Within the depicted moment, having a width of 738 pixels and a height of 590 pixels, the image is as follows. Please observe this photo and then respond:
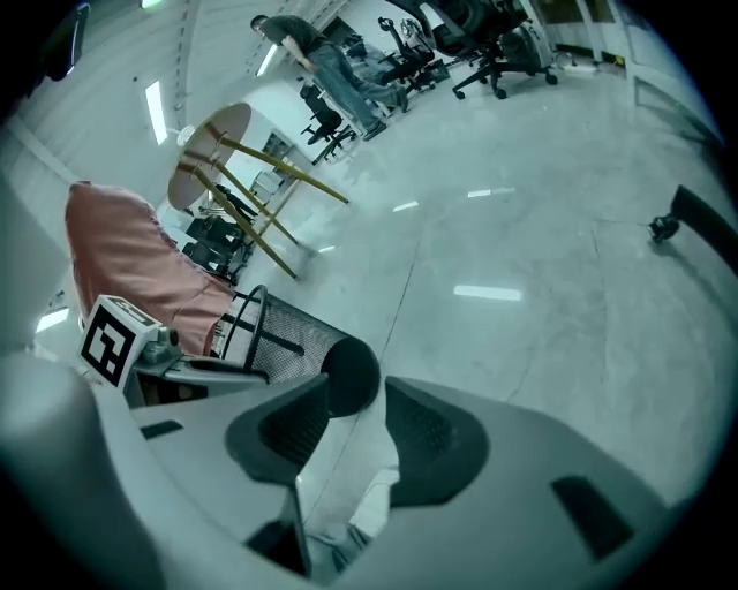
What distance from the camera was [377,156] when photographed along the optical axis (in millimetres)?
979

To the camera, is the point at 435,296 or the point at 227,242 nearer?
the point at 435,296

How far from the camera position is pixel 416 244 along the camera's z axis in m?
0.44

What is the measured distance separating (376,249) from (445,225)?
22.3cm

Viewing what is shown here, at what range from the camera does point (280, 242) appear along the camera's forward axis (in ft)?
5.20

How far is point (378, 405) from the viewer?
12.68 inches

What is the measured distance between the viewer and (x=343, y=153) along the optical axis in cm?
185.3

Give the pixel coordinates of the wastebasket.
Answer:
[294,337]

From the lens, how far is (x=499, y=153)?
0.36 m

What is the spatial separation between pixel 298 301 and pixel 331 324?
0.30 metres

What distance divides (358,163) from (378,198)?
0.80m

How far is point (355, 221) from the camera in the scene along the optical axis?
2.377 ft

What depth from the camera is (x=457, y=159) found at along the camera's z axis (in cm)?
47.5

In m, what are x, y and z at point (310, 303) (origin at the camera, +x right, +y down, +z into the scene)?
(-0.202, 0.041, 0.669)

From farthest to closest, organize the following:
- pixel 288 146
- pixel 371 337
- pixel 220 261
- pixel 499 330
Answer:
pixel 288 146
pixel 220 261
pixel 371 337
pixel 499 330

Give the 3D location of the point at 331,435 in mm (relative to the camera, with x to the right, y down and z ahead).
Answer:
(-74, 347, 353)

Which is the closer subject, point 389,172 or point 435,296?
point 435,296

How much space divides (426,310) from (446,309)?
44 millimetres
